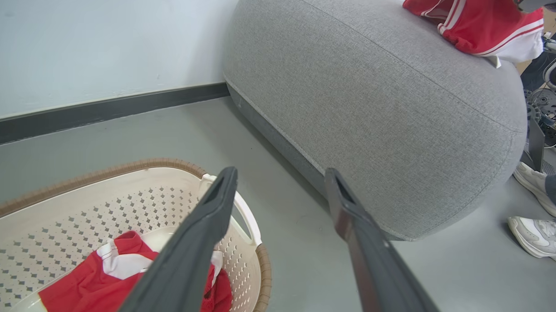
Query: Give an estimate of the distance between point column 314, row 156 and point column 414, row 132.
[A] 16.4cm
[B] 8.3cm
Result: A
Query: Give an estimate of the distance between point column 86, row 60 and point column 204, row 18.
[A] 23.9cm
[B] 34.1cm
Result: A
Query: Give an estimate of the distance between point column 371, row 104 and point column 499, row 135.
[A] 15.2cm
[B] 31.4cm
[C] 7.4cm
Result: A
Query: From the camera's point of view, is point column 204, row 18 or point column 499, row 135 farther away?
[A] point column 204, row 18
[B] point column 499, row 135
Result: A
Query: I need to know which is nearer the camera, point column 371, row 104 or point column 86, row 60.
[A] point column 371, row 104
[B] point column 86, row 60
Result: A
